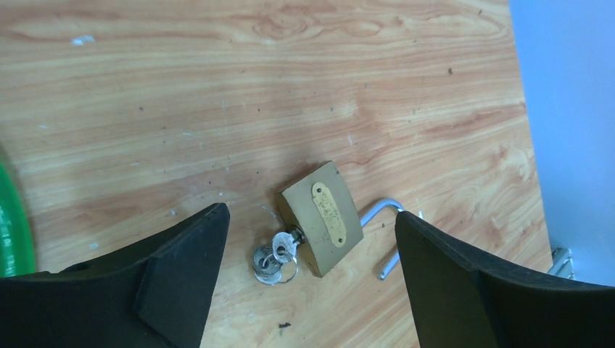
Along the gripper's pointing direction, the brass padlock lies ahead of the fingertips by 3.8 cm.
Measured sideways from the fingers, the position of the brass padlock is 0.3 cm right.
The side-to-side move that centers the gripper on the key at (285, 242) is 1.7 cm left.
